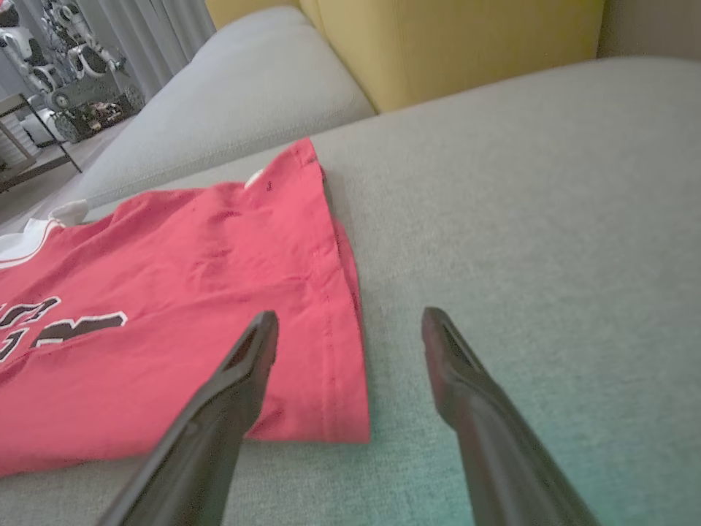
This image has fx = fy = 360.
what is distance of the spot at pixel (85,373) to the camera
Approximately 183 mm.
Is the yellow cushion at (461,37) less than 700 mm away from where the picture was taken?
Yes.
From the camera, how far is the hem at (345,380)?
Approximately 141 mm.
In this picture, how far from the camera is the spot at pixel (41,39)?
Approximately 2779 mm.
